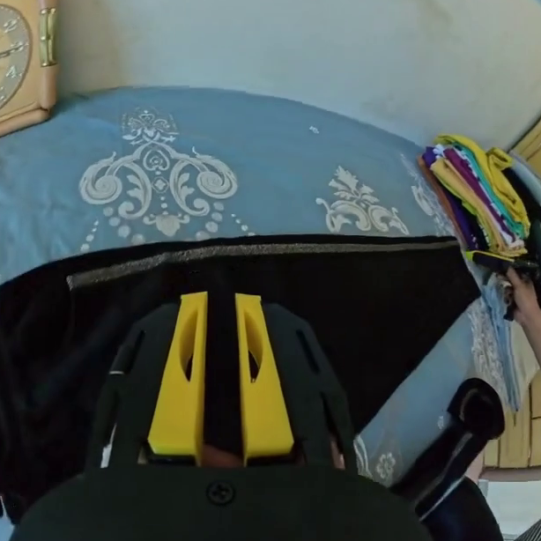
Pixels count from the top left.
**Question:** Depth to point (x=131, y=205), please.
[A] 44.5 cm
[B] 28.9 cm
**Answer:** B

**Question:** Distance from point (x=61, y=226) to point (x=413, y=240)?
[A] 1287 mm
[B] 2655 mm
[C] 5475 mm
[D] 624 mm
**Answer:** D

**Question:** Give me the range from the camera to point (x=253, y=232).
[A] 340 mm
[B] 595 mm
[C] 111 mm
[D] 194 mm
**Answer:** A

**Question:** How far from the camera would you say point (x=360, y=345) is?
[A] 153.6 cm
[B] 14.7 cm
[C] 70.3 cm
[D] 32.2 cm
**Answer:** D

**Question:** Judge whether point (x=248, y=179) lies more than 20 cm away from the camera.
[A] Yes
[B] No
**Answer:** A

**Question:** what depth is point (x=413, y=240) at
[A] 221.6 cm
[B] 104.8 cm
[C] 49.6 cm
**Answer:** C

